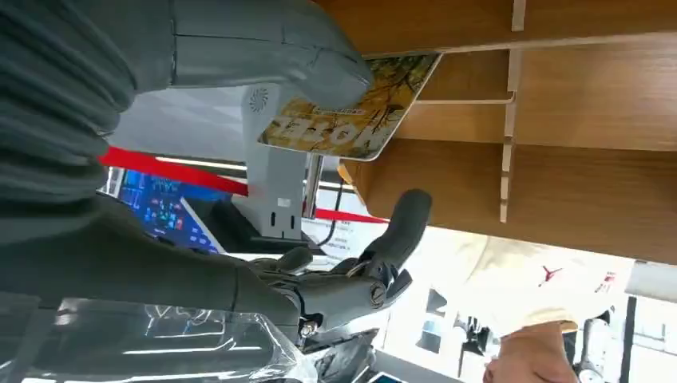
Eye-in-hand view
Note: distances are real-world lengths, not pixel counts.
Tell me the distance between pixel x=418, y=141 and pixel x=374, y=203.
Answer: About 6 cm.
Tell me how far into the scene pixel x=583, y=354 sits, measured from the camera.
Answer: About 150 cm.
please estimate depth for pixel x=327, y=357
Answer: About 283 cm.
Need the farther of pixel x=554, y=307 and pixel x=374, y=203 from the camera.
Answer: Pixel x=554, y=307.
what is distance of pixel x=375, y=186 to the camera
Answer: About 27 cm.
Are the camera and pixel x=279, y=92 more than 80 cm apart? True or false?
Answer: True.
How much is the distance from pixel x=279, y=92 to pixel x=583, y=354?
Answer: About 169 cm.
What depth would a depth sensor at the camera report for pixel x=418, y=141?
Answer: About 27 cm.
